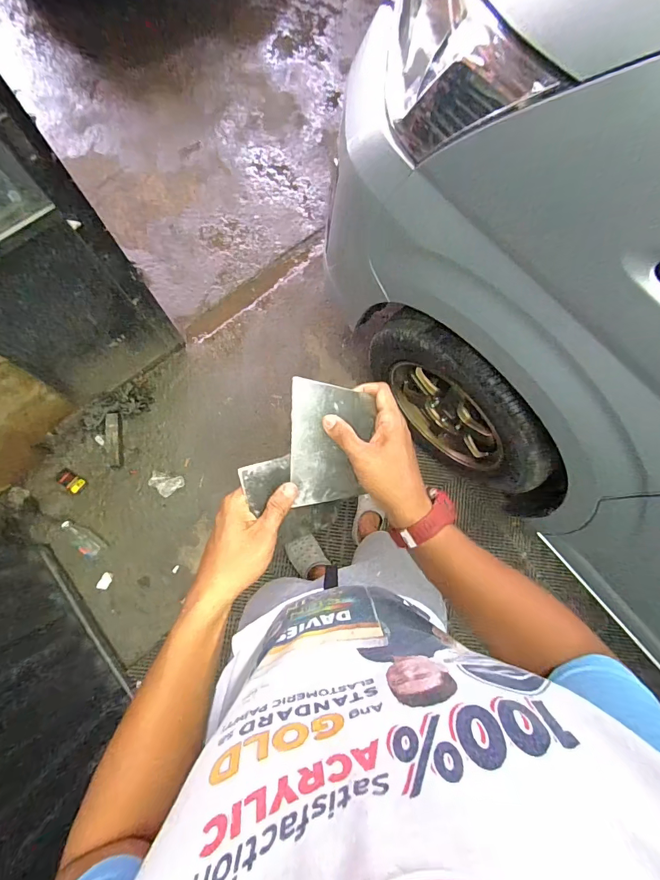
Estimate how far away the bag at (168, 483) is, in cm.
150.8
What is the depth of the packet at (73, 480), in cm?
147.9
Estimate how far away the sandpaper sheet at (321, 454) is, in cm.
44.3
